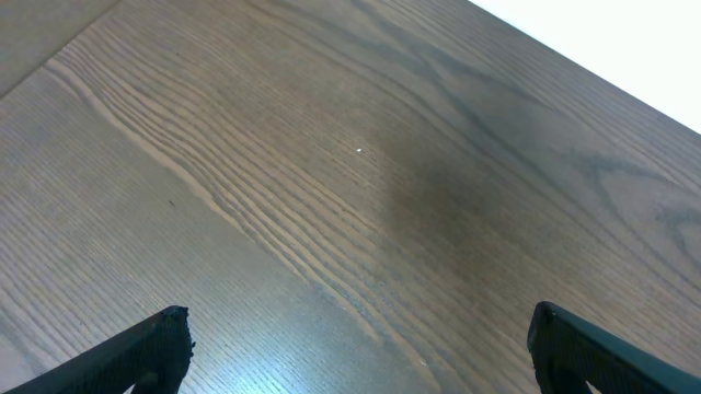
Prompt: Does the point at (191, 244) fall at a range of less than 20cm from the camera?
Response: no

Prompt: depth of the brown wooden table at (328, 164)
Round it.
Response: 34cm

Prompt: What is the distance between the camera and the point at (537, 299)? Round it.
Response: 31cm

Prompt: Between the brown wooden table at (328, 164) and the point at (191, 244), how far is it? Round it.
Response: 15cm

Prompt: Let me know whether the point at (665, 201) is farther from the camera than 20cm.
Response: yes

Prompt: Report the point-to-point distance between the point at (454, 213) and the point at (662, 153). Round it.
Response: 22cm

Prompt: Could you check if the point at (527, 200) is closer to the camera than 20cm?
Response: no

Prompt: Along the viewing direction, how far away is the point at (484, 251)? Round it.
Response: 32cm

